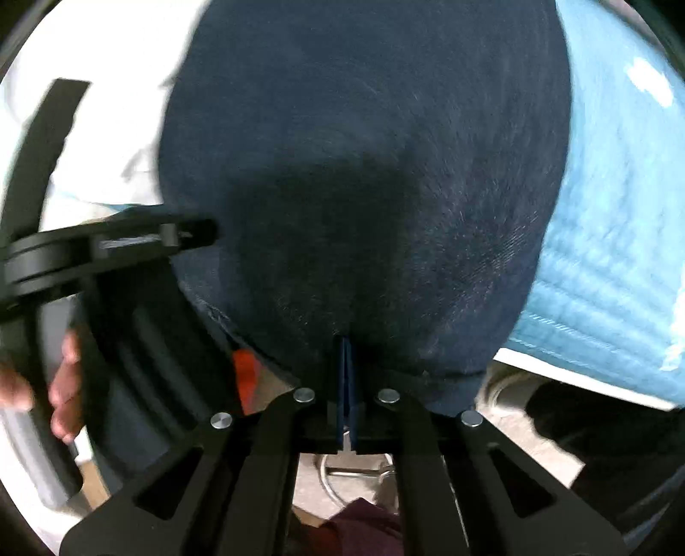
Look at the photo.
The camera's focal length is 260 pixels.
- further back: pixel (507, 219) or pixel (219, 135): Pixel (219, 135)
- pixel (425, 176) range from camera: 12.5 centimeters
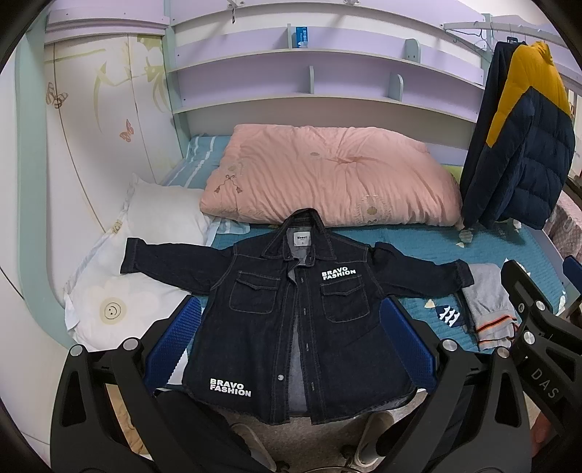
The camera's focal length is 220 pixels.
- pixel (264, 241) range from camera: 72.6 centimeters
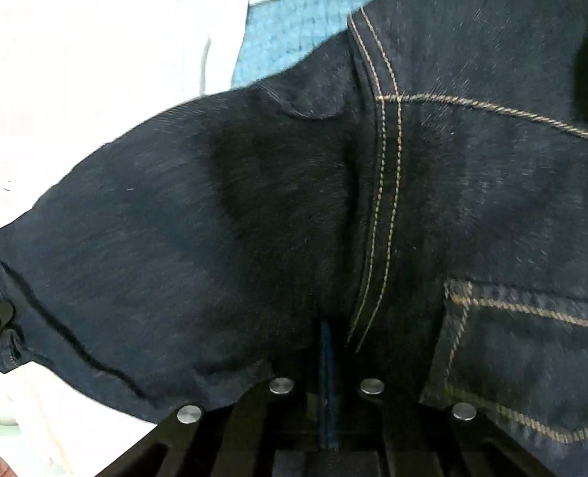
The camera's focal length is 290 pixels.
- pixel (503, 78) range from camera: 8.0 centimeters
